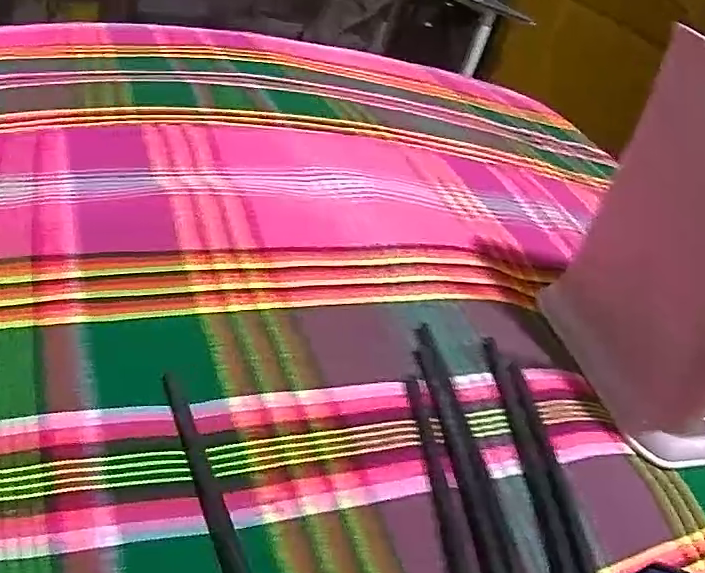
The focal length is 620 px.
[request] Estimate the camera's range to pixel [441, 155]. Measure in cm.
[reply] Somewhere near 36.1 cm.
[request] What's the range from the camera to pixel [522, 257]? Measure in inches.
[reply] Somewhere near 11.5 in.
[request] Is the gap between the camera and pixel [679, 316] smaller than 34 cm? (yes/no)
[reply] Yes.
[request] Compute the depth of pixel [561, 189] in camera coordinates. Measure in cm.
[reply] Roughly 39.9 cm from the viewpoint.
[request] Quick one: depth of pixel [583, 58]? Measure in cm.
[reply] Roughly 155.4 cm.
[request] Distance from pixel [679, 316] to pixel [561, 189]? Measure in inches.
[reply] 8.4 in
